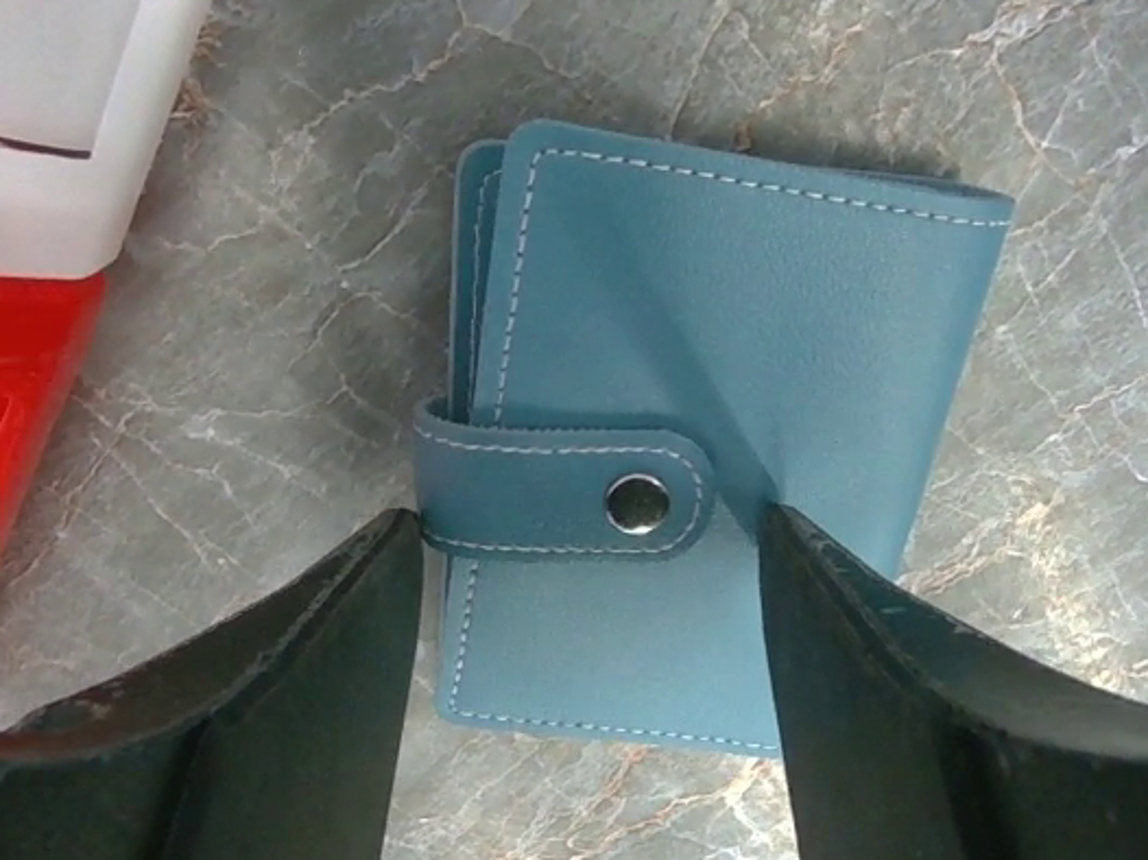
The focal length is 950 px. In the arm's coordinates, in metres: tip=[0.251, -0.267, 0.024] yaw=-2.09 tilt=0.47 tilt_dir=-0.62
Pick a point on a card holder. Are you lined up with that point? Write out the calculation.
Card holder: pixel (716, 304)
Where the gripper would land: (587, 524)
Offset right in the image ≈ 0.018 m
Offset up in the image ≈ 0.037 m
Image right, in the arm's axes = (cos(yaw), sin(yaw)) = (cos(-2.09), sin(-2.09)) = (-0.496, -0.868)
Image up, in the arm's axes = (-sin(yaw), cos(yaw)) = (0.868, -0.496)
Move = offset right × image right + offset up × image up = 0.018 × (-0.496, -0.868) + 0.037 × (0.868, -0.496) = (0.023, -0.034) m
New position = tip + move = (0.251, -0.267) + (0.023, -0.034) = (0.274, -0.301) m
Distance to move = √(0.023² + (-0.034)²) = 0.041 m
Lined up (within 0.02 m)? 0.041 ≥ 0.02, so no
